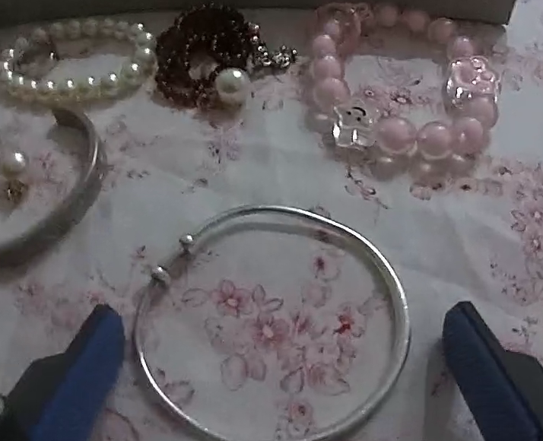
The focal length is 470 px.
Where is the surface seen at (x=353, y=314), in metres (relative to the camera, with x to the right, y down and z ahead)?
(0.022, 0.025, 0.122)

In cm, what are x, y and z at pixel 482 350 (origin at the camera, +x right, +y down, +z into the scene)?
(4.5, 2.8, 9.0)

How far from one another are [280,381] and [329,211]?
5.3 cm

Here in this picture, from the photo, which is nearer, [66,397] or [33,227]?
[66,397]

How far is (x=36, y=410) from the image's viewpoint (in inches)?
2.86

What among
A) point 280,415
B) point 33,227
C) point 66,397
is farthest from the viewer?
point 33,227

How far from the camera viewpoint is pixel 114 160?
0.502 feet

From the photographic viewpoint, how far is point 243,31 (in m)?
0.176

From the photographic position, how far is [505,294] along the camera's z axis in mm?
122

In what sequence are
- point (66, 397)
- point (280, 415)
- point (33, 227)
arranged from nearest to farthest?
point (66, 397) → point (280, 415) → point (33, 227)

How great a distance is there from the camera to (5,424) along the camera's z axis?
0.218 feet

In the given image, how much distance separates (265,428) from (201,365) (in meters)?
0.023

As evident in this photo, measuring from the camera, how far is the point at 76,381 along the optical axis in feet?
0.283

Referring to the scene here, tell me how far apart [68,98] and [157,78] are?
0.036m

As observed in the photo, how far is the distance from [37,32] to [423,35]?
179 mm

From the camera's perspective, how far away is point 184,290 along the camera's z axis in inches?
5.00

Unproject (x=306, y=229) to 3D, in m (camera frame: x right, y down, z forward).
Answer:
(0.010, 0.003, 0.136)

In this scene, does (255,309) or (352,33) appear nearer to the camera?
(255,309)

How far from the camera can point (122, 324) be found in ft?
0.372

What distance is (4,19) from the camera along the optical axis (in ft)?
0.660

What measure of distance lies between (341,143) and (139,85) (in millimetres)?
82

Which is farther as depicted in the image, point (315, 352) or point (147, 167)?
point (147, 167)

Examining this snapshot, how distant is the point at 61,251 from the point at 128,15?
0.126 metres
